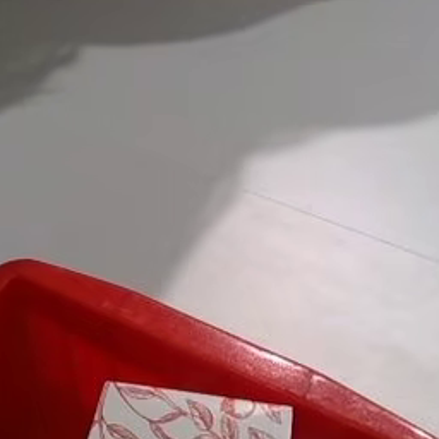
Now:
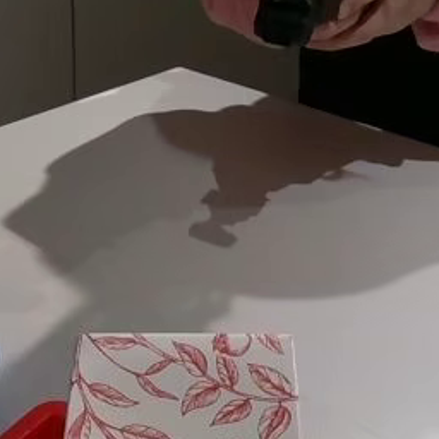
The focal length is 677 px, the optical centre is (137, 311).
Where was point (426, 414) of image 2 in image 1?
out of view
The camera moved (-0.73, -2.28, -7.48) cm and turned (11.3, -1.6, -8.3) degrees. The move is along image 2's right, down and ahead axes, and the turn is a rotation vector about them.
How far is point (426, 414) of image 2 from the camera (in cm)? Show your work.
Same point in image 1: out of view, so can't triangulate
Estimated depth ≈ 46.1 cm
